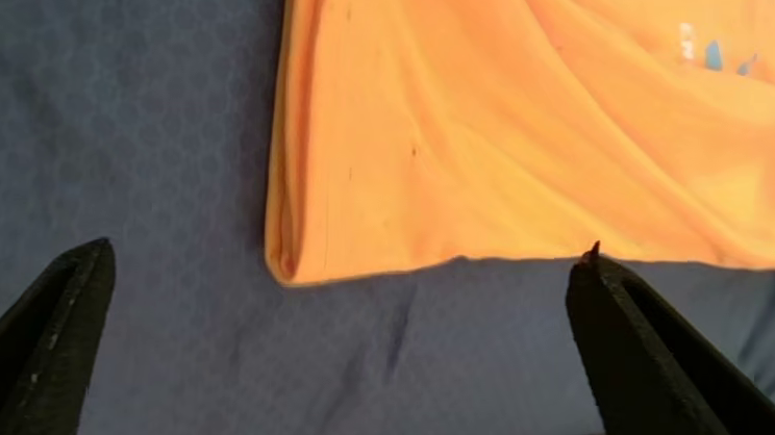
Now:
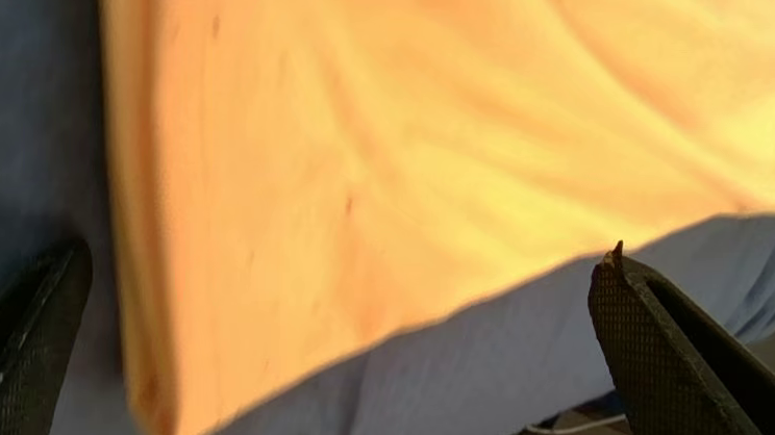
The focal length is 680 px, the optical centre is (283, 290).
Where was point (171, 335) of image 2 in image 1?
[304, 195]
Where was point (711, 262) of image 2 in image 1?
[704, 306]
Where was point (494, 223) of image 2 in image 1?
[511, 203]
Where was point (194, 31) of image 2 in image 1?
[336, 14]
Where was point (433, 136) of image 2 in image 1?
[470, 126]
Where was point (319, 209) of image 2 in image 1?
[393, 151]
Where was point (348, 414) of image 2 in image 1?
[398, 335]
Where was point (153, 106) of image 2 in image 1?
[312, 49]
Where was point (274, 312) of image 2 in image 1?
[361, 212]
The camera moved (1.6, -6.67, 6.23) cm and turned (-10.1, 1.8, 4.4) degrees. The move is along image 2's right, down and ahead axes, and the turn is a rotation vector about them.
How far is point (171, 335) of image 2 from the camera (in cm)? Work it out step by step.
Match in image 1: (304, 195)
Lens distortion: small
Corrected for the turn = (304, 195) rotated by (10.1, -1.8, -4.4) degrees = (271, 68)
Parallax in y = 68 - 335 = -267 px
Pixels from centre = 68 - 290 = -222 px
Depth = (focal length · move down - pixels from centre · move ahead) / parallax = (680 · (-6.67) - (-222) · 6.23) / (-267) = (-4535.6 - (-1383.06)) / (-267) = -3152.54 / (-267) = 11.8 cm
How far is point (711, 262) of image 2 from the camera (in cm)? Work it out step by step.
Match in image 1: (704, 306)
Lens distortion: small
Corrected for the turn = (704, 306) rotated by (10.1, -1.8, -4.4) degrees = (677, 155)
Parallax in y = 155 - 262 = -107 px
Pixels from centre = 155 - 290 = -135 px
Depth = (focal length · move down - pixels from centre · move ahead) / parallax = (680 · (-6.67) - (-135) · 6.23) / (-107) = (-4535.6 - (-841.05)) / (-107) = -3694.55 / (-107) = 34.5 cm
